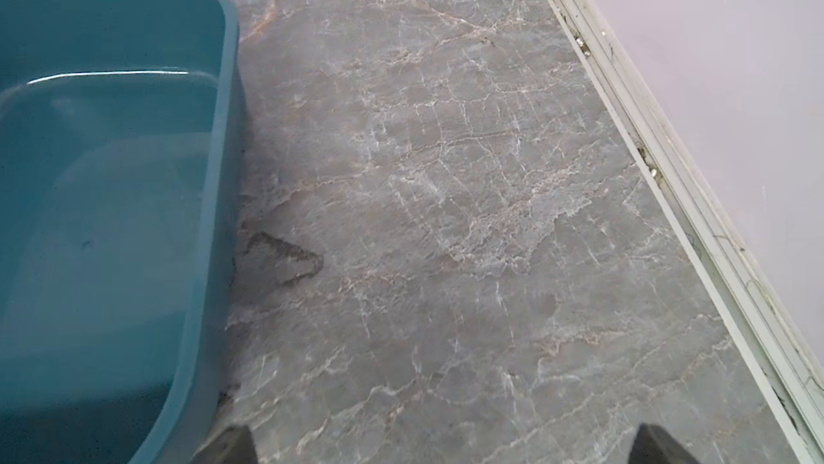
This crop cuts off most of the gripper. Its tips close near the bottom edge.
- How much should the hand move in the plane normal to the approach direction to point right at the blue tub at <29, 97>?
1) left: 0.24m, up: 0.02m
2) right: 0.24m, up: 0.02m
3) right: 0.24m, down: 0.02m
4) left: 0.24m, down: 0.02m
- 1
- In the approach direction, what's the distance between the fingertips and the blue tub at <29, 97>?
1) 0.19m
2) 0.34m
- 1
